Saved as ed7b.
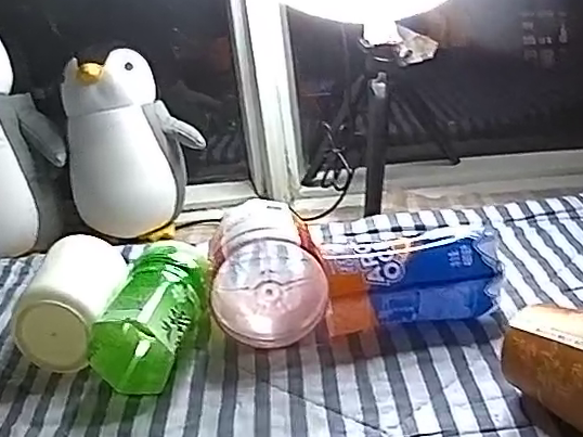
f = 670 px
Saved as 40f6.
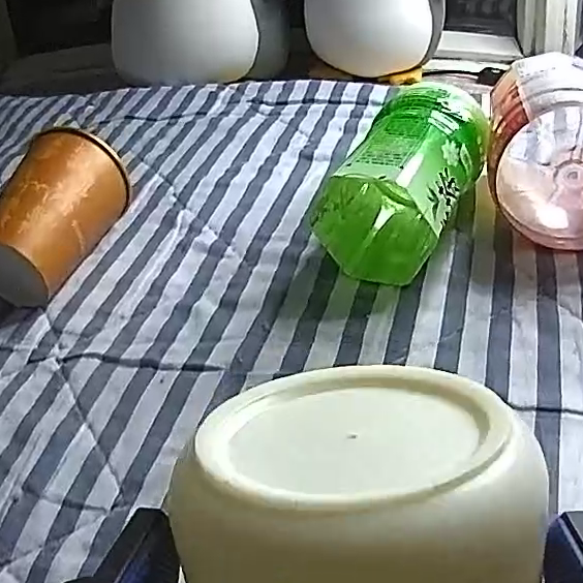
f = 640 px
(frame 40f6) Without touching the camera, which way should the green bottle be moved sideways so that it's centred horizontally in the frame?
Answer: Left.
